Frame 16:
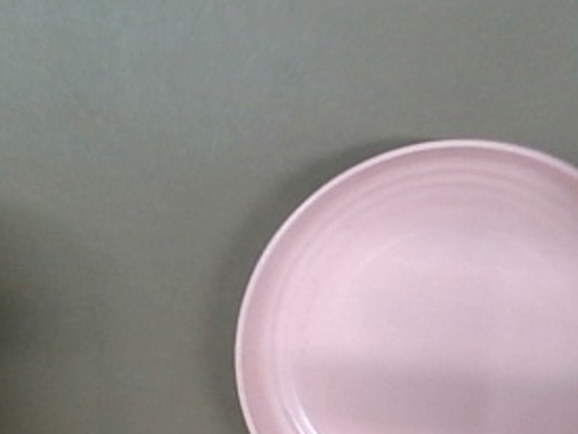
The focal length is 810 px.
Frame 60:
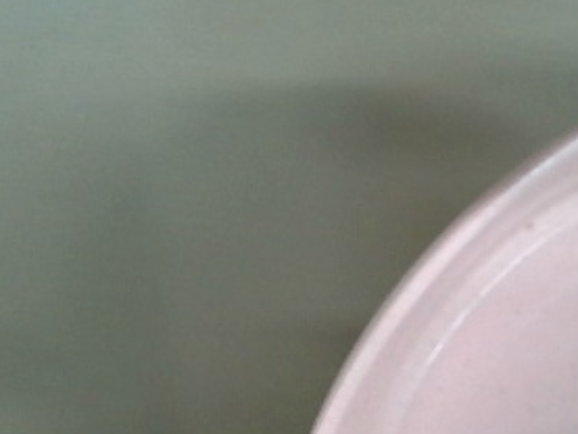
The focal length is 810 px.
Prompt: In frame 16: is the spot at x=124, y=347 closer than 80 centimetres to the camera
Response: yep

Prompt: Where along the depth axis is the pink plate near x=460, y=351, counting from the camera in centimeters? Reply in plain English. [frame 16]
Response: Roughly 37.3 centimetres from the viewpoint.

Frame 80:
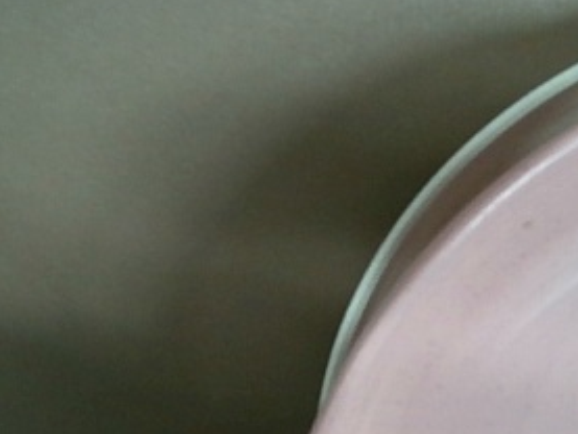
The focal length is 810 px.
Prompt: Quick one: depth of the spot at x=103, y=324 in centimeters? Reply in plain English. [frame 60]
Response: Approximately 31.1 centimetres.

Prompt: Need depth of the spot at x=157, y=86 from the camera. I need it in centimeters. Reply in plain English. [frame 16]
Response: Maybe 37.2 centimetres.

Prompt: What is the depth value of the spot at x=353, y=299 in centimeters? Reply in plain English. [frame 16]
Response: Approximately 37.5 centimetres.

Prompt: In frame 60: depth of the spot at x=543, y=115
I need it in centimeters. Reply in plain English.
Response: Looks like 29.1 centimetres.

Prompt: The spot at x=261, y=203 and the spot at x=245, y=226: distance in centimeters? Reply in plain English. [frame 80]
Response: Somewhere around 0.7 centimetres.

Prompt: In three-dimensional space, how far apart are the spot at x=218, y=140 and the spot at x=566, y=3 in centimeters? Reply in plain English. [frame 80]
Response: Approximately 8.3 centimetres.

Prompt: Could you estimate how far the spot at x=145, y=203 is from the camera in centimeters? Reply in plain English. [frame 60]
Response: That's 30.0 centimetres.

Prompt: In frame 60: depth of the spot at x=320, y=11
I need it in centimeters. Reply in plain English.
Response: Approximately 28.6 centimetres.

